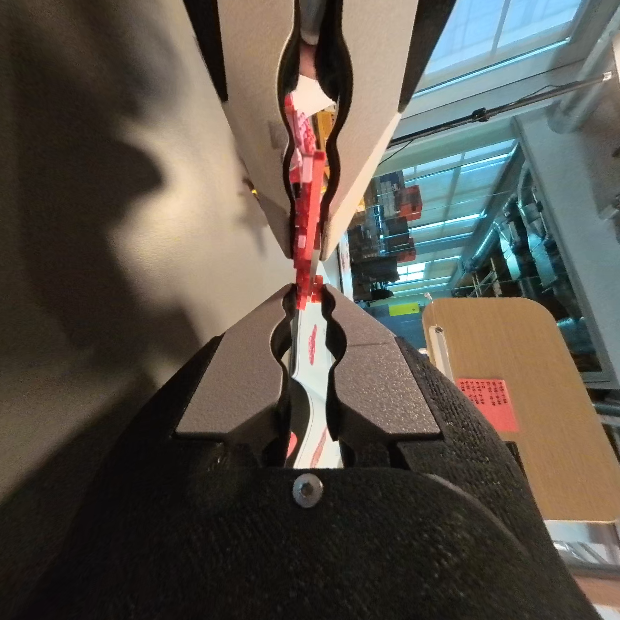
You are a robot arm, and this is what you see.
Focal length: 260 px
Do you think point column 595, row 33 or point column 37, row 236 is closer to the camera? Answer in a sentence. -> Looking at point column 595, row 33 and point column 37, row 236, the camera sits closer to point column 37, row 236.
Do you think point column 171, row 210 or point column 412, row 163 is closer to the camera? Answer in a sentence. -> Looking at point column 171, row 210 and point column 412, row 163, the camera sits closer to point column 171, row 210.
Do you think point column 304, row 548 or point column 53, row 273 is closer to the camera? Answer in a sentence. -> Looking at point column 304, row 548 and point column 53, row 273, the camera sits closer to point column 304, row 548.
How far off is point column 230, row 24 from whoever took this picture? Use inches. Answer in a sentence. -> From the lens, point column 230, row 24 is about 3.3 in away.
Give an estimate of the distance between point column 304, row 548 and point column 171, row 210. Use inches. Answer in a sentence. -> Point column 171, row 210 lies at a distance from point column 304, row 548 of about 5.3 in.
